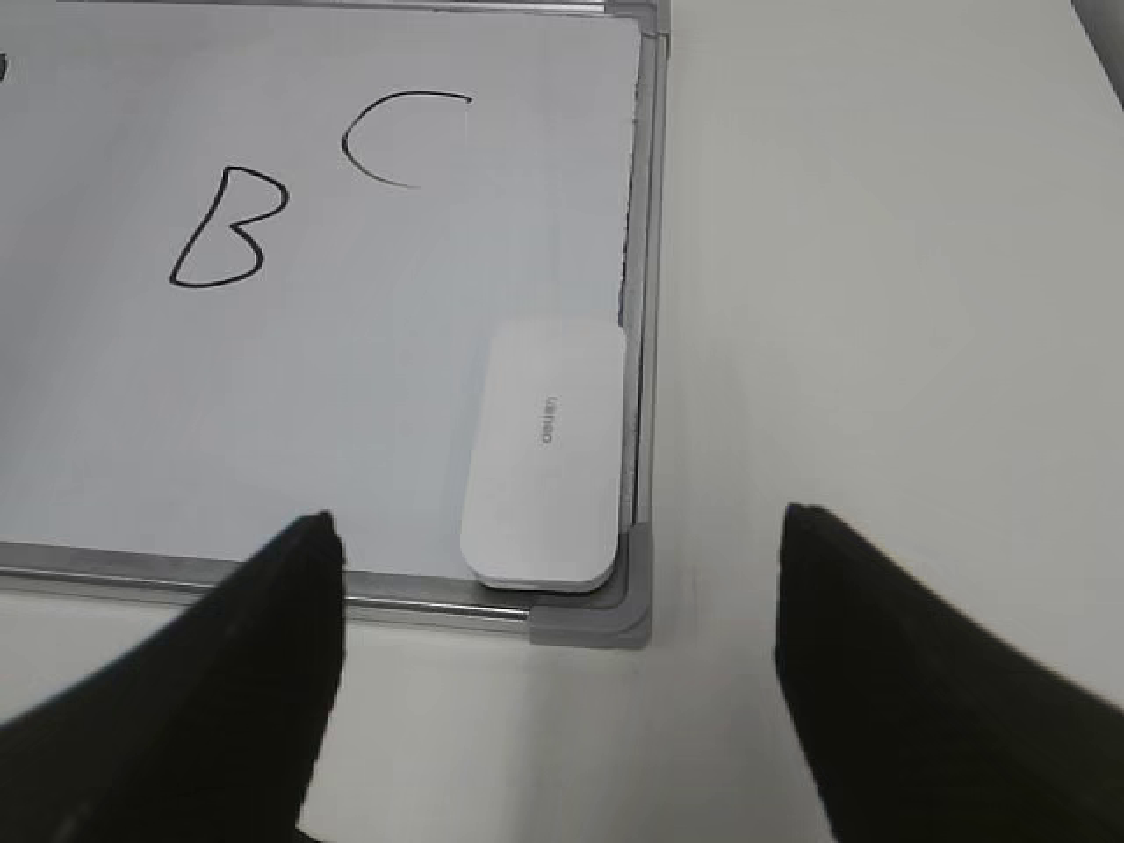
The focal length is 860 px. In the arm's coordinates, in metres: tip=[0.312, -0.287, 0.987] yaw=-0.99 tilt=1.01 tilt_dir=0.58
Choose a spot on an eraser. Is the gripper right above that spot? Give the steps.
Eraser: at (547, 450)
Spot straight below the gripper: (547, 799)
Offset right in the picture: about 0.001 m
Offset up in the picture: about 0.131 m
Picture right, in the arm's axes = (cos(yaw), sin(yaw)) = (cos(-0.99), sin(-0.99)) = (0.549, -0.836)
Picture up, in the arm's axes = (-sin(yaw), cos(yaw)) = (0.836, 0.549)
Move = offset right * picture right + offset up * picture up = 0.001 * (0.549, -0.836) + 0.131 * (0.836, 0.549) = (0.110, 0.071) m
New position = tip + move = (0.312, -0.287) + (0.110, 0.071) = (0.422, -0.216) m
Length of the move = sqrt(0.110^2 + 0.071^2) = 0.131 m
Lined up (within 0.02 m)? 0.131 >= 0.02, so no
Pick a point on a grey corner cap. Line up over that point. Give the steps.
Grey corner cap: at (627, 615)
Spot straight below the gripper: (547, 799)
Offset right in the picture: about 0.031 m
Offset up in the picture: about 0.060 m
Picture right, in the arm's axes = (cos(yaw), sin(yaw)) = (cos(-0.99), sin(-0.99)) = (0.549, -0.836)
Picture up, in the arm's axes = (-sin(yaw), cos(yaw)) = (0.836, 0.549)
Move = offset right * picture right + offset up * picture up = 0.031 * (0.549, -0.836) + 0.060 * (0.836, 0.549) = (0.067, 0.007) m
New position = tip + move = (0.312, -0.287) + (0.067, 0.007) = (0.379, -0.280) m
Length of the move = sqrt(0.067^2 + 0.007^2) = 0.067 m
Lined up already (within 0.02 m)? 0.067 >= 0.02, so no
